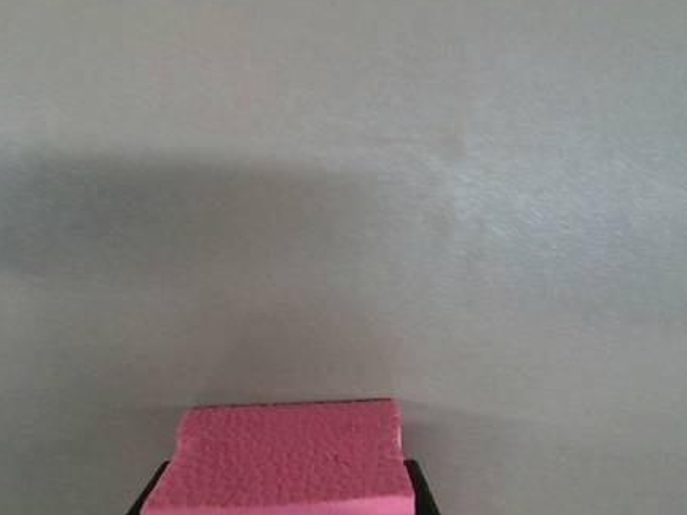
**Question:** Along the viewing direction, how far away is the spot at pixel 432,238? Roughly is fine. Reply in plain English.
**Answer:** Somewhere near 17cm.

**Question:** If you stretched a string from the spot at pixel 381,212 straight to the spot at pixel 601,289, how long would it be? Roughly is fine. Reply in plain English.
**Answer:** approx 7cm

**Question:** Looking at this photo, what's the depth of the spot at pixel 601,289? Roughly is fine. Reply in plain English.
**Answer:** The camera is 18cm from the spot at pixel 601,289.

**Question:** So how far away from us is the spot at pixel 286,74 in this picture? Roughly is fine. Reply in plain English.
**Answer:** Around 17cm.

**Question:** What's the distance from my viewpoint to the spot at pixel 549,160? Roughly is fine. Reply in plain English.
**Answer:** About 17cm from the camera.

